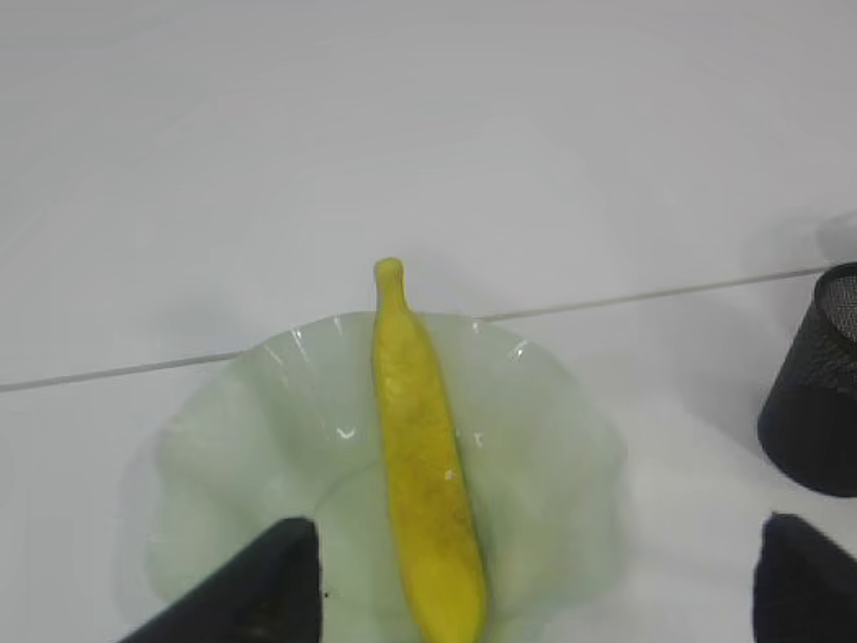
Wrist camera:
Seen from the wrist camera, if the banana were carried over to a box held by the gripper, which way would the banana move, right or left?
Right
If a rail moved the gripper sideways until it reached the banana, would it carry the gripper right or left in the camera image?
Left
